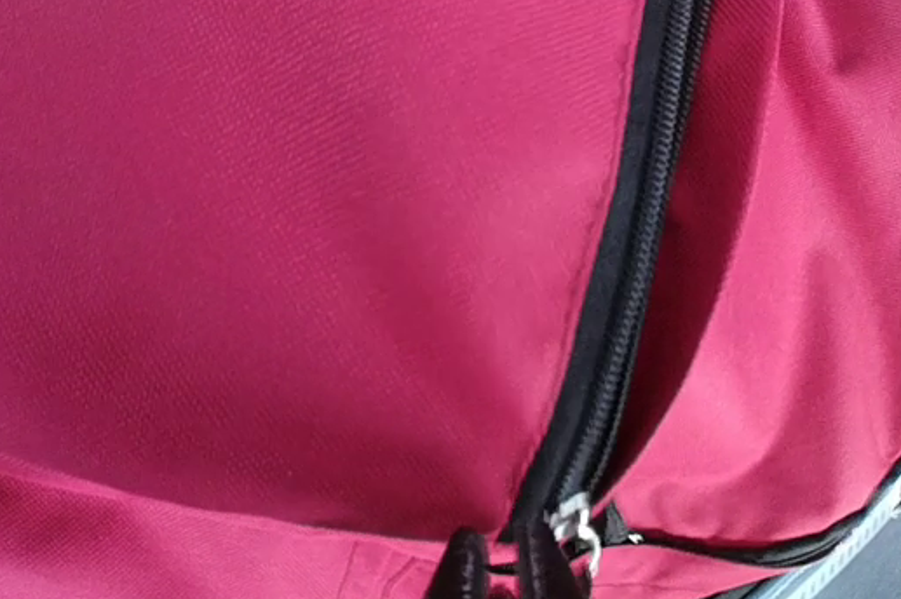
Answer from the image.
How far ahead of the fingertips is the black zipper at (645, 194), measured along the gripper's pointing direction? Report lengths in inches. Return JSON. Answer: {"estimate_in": 2.1}
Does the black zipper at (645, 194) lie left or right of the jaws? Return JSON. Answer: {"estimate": "right"}
